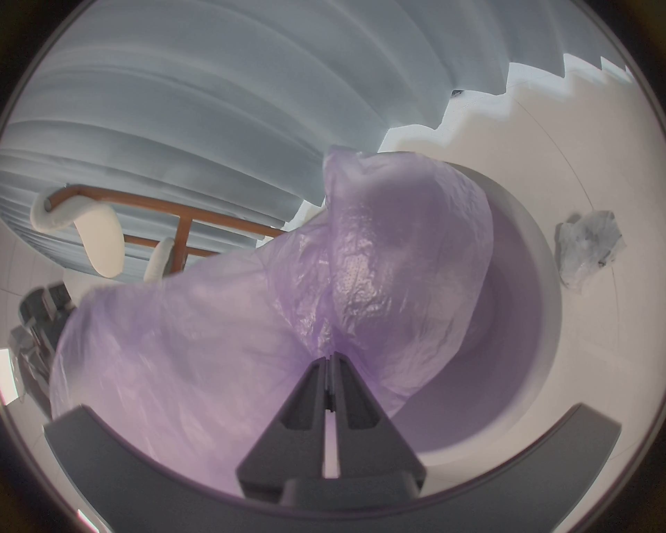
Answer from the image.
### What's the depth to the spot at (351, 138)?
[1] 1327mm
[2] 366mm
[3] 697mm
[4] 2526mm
2

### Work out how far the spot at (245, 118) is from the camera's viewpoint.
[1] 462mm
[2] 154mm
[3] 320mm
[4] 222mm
3

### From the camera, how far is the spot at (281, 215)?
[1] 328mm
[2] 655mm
2

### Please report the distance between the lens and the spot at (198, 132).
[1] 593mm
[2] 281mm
2

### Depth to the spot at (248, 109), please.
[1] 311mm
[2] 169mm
1

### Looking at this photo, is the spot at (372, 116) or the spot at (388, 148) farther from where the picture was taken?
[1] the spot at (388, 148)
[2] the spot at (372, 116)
1

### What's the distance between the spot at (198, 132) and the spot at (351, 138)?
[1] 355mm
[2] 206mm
1

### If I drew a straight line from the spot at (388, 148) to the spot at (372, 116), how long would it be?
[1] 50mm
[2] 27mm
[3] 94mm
3

